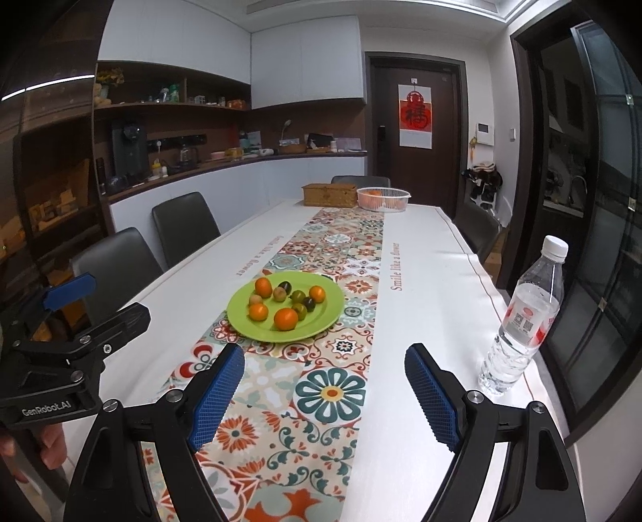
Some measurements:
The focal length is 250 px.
estimated depth of the surface at (387,214) ... 40.5 inches
direct distance the surface at (224,275)–the surface at (169,98) ... 58.4 inches
the surface at (169,98) distance from lens ... 42.0 inches
the surface at (464,284) distance from viewpoint ... 20.3 inches
